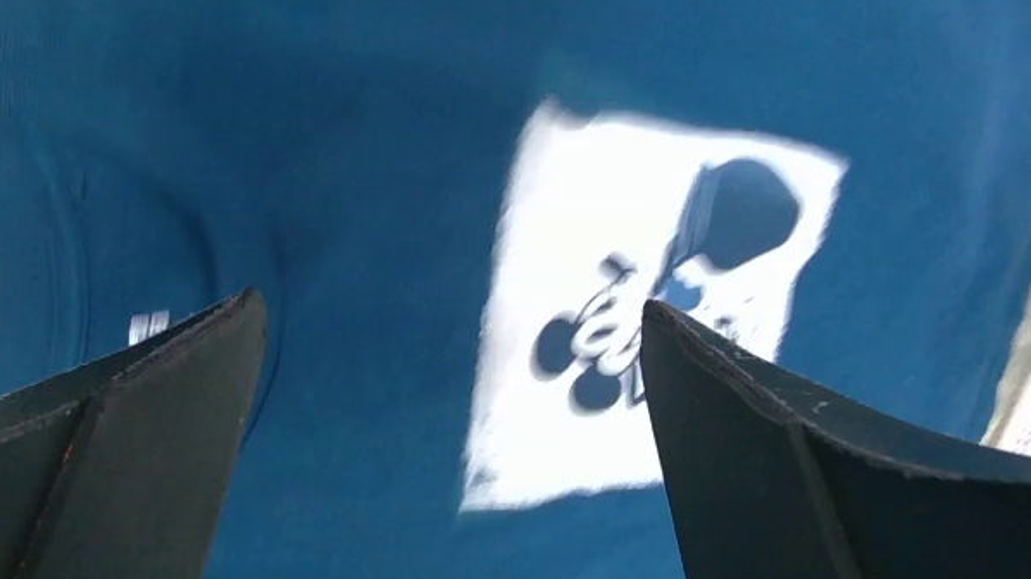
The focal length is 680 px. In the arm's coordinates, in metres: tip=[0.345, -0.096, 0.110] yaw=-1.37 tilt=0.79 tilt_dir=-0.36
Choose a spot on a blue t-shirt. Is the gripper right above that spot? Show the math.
Blue t-shirt: at (359, 124)
Where the gripper would land: (330, 223)
Gap right in the picture ≈ 0.011 m
Gap up in the picture ≈ 0.033 m
Picture right, in the arm's axes = (cos(yaw), sin(yaw)) = (cos(-1.37), sin(-1.37)) = (0.199, -0.980)
Picture up, in the arm's axes = (-sin(yaw), cos(yaw)) = (0.980, 0.199)
Move = gap right * picture right + gap up * picture up = 0.011 * (0.199, -0.980) + 0.033 * (0.980, 0.199) = (0.035, -0.004) m
Goal = tip + move = (0.345, -0.096) + (0.035, -0.004) = (0.380, -0.100) m
Length of the move = sqrt(0.035^2 + (-0.004)^2) = 0.035 m
Lined up (within 0.02 m)? 0.035 >= 0.02, so no
